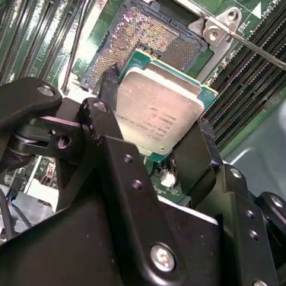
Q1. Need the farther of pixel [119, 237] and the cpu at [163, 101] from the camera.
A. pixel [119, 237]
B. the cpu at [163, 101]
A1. B. the cpu at [163, 101]

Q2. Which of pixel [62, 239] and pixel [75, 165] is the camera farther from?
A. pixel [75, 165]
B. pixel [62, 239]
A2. A. pixel [75, 165]

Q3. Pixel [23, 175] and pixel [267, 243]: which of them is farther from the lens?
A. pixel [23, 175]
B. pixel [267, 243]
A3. A. pixel [23, 175]

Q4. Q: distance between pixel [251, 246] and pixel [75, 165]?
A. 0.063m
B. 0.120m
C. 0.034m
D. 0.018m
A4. A. 0.063m

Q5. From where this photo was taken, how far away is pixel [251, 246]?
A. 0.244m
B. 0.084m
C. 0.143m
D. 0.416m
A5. B. 0.084m

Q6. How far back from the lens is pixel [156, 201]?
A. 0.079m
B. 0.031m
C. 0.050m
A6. A. 0.079m

